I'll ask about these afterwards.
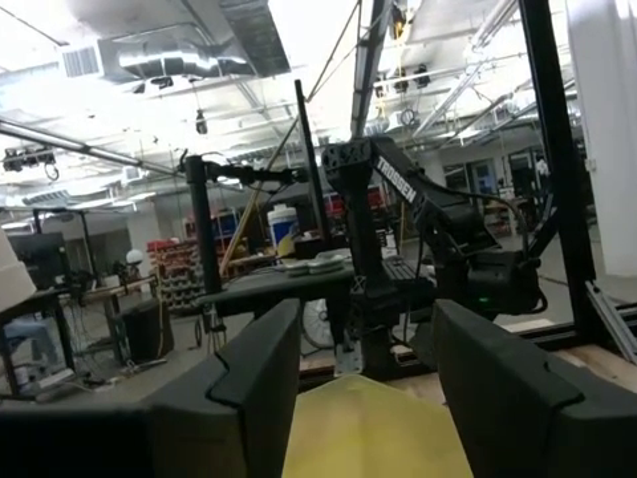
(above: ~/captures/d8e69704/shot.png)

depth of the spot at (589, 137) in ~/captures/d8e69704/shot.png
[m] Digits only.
3.45
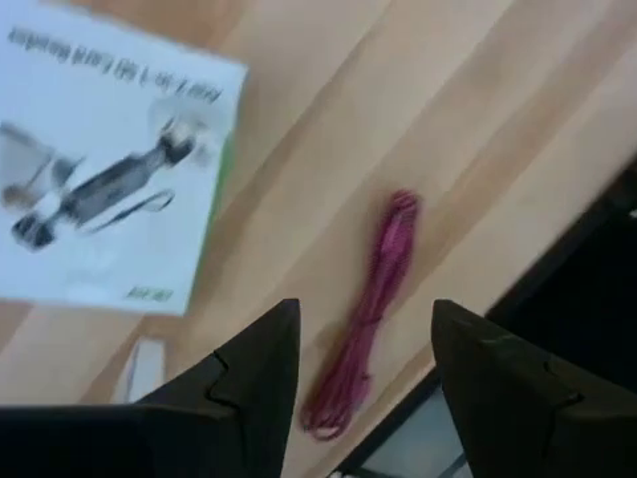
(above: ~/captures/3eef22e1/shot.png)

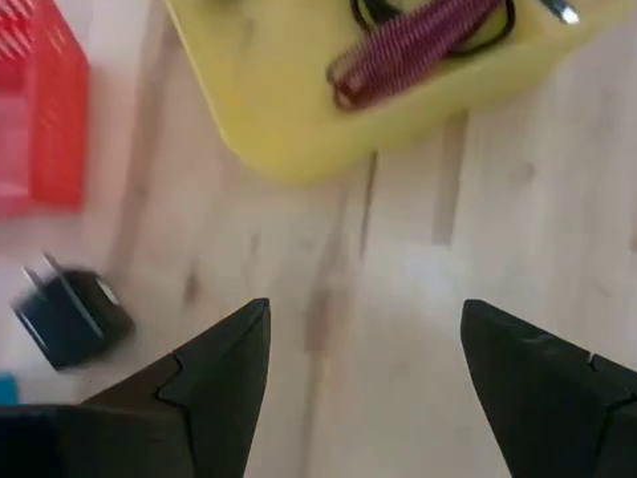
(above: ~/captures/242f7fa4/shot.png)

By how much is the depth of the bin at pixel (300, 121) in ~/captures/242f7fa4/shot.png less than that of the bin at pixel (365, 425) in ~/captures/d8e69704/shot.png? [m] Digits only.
0.29
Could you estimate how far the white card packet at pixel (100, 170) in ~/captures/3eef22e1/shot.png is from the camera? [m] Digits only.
0.16
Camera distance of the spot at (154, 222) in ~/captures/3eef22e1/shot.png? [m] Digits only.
0.18
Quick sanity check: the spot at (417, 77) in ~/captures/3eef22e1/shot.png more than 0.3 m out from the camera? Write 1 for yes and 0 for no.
0
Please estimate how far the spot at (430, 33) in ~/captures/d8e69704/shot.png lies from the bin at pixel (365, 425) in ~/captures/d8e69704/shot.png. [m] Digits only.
4.55
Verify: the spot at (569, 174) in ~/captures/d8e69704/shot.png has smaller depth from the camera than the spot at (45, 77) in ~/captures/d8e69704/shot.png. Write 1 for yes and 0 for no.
1
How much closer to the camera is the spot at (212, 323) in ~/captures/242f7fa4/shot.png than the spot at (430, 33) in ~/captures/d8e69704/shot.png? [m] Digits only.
4.08
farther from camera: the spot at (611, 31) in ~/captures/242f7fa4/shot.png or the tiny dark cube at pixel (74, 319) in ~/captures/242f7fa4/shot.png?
spot at (611, 31) in ~/captures/242f7fa4/shot.png
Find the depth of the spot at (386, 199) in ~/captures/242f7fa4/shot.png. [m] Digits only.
0.23
